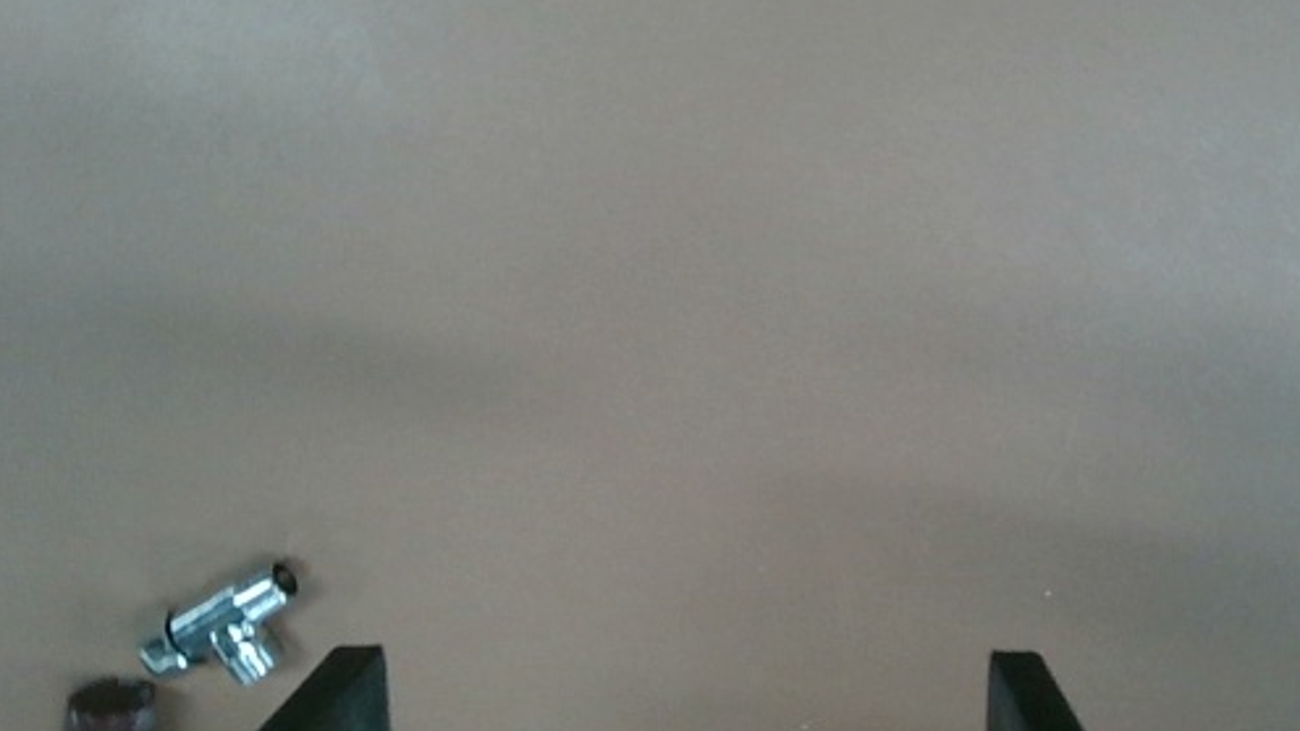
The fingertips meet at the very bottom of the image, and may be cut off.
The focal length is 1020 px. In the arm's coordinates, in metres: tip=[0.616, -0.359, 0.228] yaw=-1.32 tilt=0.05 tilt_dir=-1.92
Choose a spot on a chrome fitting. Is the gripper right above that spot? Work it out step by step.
Chrome fitting: pixel (221, 627)
Spot straight below the gripper: (701, 416)
Offset right in the picture: about -0.184 m
Offset up in the picture: about -0.075 m
Picture right, in the arm's axes = (cos(yaw), sin(yaw)) = (cos(-1.32), sin(-1.32)) = (0.248, -0.969)
Picture up, in the arm's axes = (-sin(yaw), cos(yaw)) = (0.969, 0.248)
Move = offset right * picture right + offset up * picture up = -0.184 * (0.248, -0.969) + (-0.075) * (0.969, 0.248) = (-0.118, 0.160) m
Goal = tip + move = (0.616, -0.359) + (-0.118, 0.160) = (0.498, -0.199) m
Distance to move = sqrt((-0.118)^2 + 0.160^2) = 0.199 m
Lined up (within 0.02 m)? 0.199 >= 0.02, so no
